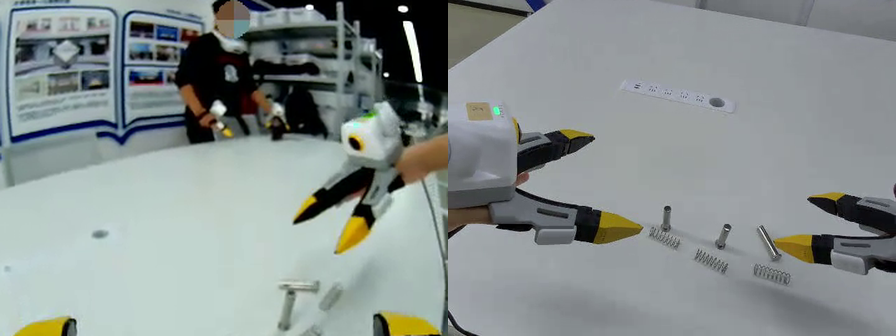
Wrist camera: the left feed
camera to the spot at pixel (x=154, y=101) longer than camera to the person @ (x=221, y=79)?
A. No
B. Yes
B
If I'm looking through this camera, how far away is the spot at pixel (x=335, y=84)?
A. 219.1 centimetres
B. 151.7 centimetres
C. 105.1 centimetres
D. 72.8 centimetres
A
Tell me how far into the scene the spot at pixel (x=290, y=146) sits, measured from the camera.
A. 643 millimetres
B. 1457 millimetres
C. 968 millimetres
B
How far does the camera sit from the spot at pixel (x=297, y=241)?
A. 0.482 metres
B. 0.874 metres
A
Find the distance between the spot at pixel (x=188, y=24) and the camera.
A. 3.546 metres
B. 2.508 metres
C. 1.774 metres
B
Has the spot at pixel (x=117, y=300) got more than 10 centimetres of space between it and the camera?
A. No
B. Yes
B
